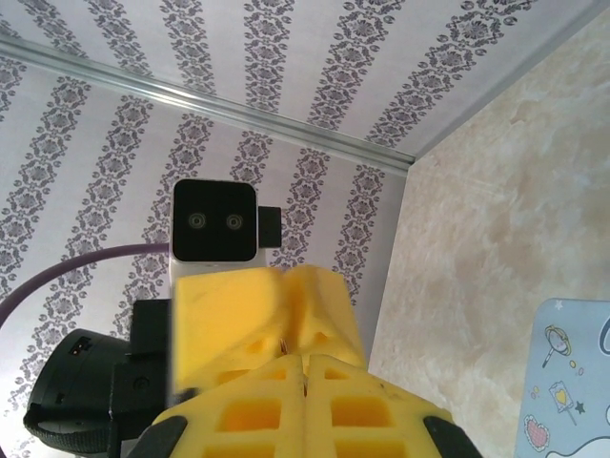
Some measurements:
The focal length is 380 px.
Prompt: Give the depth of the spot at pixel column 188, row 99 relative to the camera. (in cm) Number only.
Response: 81.6

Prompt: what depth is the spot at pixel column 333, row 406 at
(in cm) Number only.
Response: 7.0

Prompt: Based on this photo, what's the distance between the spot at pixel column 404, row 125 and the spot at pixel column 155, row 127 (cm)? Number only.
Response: 52.7

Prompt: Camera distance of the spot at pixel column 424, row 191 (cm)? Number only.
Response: 68.8

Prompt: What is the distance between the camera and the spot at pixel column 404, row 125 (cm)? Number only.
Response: 73.6

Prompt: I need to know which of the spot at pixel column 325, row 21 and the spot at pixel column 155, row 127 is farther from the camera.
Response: spot at pixel column 155, row 127

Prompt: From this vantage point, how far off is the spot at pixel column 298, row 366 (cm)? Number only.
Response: 8.3

